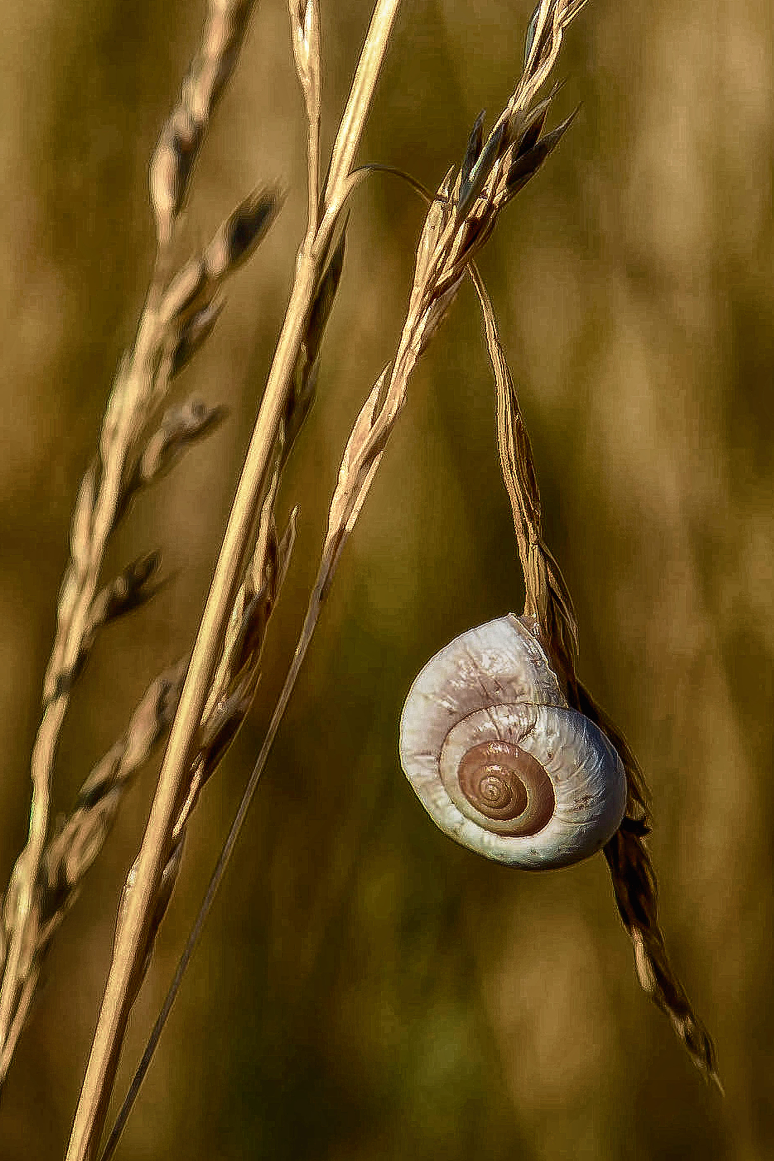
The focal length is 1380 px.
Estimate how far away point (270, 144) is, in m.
0.12
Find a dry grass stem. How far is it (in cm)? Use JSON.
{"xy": [392, 382], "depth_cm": 7.9}
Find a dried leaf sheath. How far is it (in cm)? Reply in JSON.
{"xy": [564, 651], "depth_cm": 9.2}
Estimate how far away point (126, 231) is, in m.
0.11
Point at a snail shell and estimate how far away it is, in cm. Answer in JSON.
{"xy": [509, 753], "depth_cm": 10.2}
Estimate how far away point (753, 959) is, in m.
0.13
